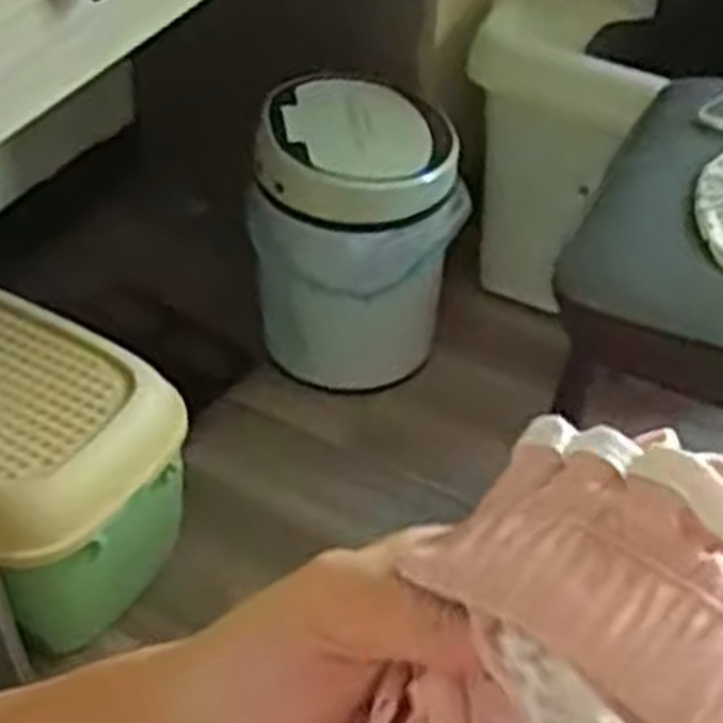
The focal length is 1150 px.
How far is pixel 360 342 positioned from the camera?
1509 mm

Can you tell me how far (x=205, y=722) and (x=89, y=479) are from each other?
34.31 inches

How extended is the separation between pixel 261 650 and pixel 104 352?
0.956 meters

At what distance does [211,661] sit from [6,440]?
2.986 ft

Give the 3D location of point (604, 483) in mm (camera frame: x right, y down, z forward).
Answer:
(54, 27, 253)

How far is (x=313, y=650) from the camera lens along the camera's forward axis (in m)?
0.257

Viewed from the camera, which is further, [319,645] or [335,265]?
[335,265]

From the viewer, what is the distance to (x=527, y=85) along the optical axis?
56.15 inches

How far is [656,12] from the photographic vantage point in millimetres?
1420

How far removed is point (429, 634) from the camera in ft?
0.827

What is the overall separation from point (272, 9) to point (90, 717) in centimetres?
139.6

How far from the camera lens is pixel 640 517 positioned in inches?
9.60

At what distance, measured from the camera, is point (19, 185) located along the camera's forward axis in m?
1.533

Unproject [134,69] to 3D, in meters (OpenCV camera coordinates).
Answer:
(-0.305, -0.388, 1.617)

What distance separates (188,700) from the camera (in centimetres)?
27.0

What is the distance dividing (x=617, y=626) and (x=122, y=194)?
1.590m

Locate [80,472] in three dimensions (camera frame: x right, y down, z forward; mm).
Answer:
(-268, 107, 1099)

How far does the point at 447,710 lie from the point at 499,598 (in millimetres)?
37

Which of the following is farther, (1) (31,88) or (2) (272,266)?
(2) (272,266)

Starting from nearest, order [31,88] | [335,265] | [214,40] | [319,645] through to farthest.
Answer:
[319,645], [31,88], [335,265], [214,40]

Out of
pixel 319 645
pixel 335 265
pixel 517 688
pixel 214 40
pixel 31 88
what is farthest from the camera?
pixel 214 40

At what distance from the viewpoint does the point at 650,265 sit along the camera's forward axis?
1.053m
